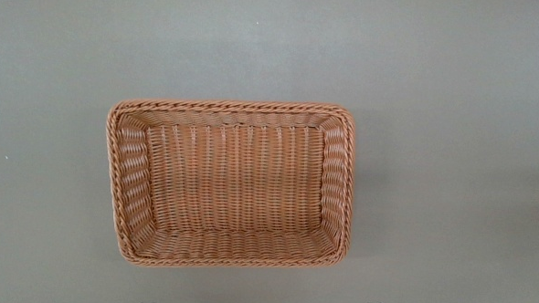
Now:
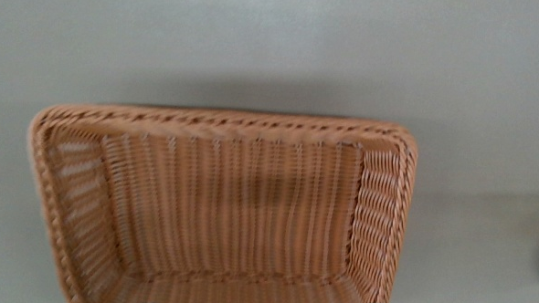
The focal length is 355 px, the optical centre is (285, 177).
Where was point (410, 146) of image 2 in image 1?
[349, 119]
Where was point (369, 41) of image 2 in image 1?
[320, 59]
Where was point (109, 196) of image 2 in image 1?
[149, 170]
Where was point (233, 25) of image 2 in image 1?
[232, 52]
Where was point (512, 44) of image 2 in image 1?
[414, 57]
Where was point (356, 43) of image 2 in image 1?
[312, 60]
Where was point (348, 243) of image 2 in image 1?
[319, 203]
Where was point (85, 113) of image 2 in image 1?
[141, 104]
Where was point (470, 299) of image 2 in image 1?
[421, 252]
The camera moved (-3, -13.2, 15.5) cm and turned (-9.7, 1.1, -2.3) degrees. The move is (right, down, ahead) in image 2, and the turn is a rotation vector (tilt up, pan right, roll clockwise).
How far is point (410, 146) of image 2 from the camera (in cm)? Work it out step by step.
In image 1: (349, 119)
Lens distortion: small
Corrected for the turn = (349, 119) rotated by (9.7, -1.1, 2.3) degrees = (348, 58)
Disparity in y = 58 - 146 = -88 px
Pixels from centre = 58 - 177 = -119 px
Depth = (focal length * move down - pixels from centre * move ahead) / disparity = (355 * (-13.2) - (-119) * 15.5) / (-88) = (-4686 - (-1844.5)) / (-88) = -2841.5 / (-88) = 32.3 cm
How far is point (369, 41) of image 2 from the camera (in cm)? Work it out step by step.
In image 1: (320, 59)
Lens distortion: small
Corrected for the turn = (320, 59) rotated by (9.7, -1.1, 2.3) degrees = (322, -11)
Disparity in y = -11 - 41 = -52 px
Pixels from centre = -11 - 177 = -188 px
Depth = (focal length * move down - pixels from centre * move ahead) / disparity = (355 * (-13.2) - (-188) * 15.5) / (-52) = (-4686 - (-2914)) / (-52) = -1772 / (-52) = 34.1 cm
